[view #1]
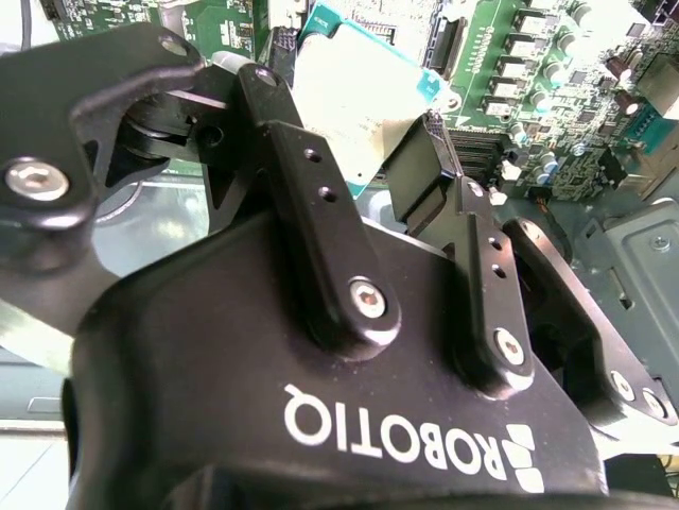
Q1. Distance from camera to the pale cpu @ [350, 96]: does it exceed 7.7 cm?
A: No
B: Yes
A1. B

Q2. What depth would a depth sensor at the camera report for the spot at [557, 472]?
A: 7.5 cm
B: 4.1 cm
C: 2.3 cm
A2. A

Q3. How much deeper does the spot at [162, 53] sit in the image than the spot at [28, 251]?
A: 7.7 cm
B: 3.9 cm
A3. B

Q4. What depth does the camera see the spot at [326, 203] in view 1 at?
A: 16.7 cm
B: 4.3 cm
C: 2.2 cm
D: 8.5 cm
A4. D

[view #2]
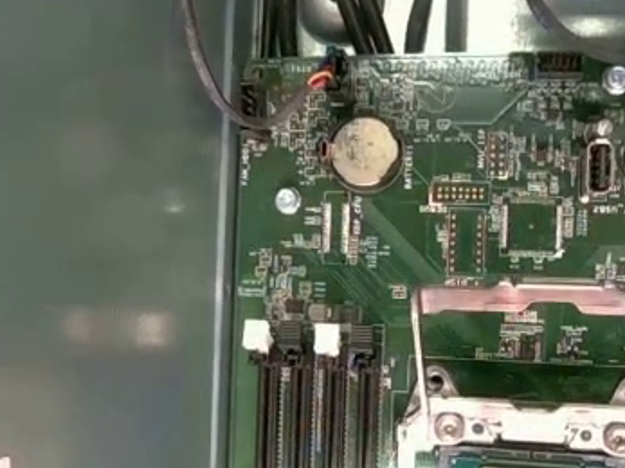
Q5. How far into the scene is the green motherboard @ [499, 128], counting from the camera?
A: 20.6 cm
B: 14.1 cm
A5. A

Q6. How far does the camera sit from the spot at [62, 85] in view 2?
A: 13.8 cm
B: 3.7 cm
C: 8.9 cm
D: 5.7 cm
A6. A

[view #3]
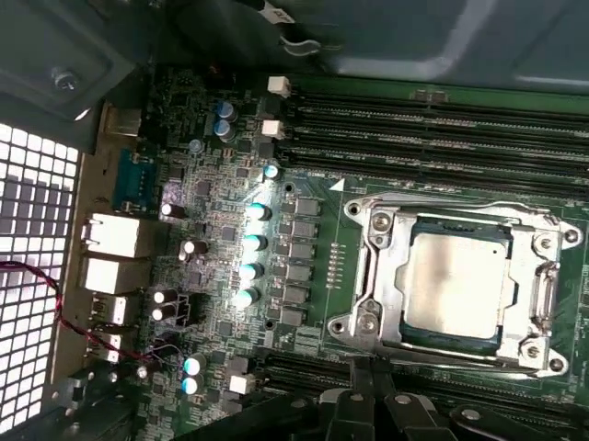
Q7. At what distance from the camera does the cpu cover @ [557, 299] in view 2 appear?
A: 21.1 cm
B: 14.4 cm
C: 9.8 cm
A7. B

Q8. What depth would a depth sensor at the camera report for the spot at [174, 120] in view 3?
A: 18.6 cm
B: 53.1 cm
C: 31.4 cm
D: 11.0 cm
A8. A

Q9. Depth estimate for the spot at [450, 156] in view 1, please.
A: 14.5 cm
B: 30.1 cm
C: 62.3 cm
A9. A

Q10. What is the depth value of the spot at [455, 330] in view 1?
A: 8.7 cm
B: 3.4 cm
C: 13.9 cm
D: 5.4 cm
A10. A

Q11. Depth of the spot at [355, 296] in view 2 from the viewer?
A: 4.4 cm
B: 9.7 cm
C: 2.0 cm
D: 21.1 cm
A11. D

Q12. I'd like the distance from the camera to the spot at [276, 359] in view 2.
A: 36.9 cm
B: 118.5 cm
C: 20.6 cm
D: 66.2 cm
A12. C

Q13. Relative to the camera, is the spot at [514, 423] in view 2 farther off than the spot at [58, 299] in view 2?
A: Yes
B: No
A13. A

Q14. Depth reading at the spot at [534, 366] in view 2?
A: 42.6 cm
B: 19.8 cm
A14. B

